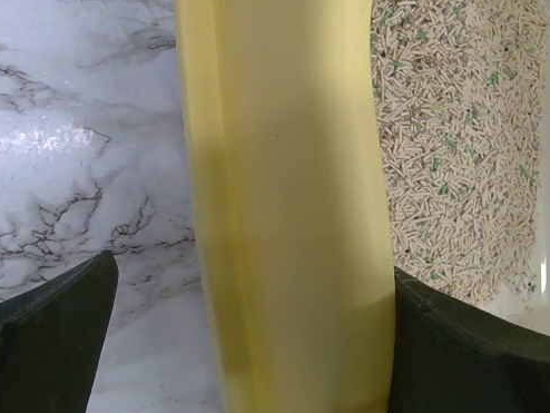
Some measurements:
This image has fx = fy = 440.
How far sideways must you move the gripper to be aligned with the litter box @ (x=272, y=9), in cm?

1.2 right

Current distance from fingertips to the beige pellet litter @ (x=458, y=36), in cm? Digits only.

18.9

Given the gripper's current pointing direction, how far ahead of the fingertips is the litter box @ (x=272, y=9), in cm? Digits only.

4.7

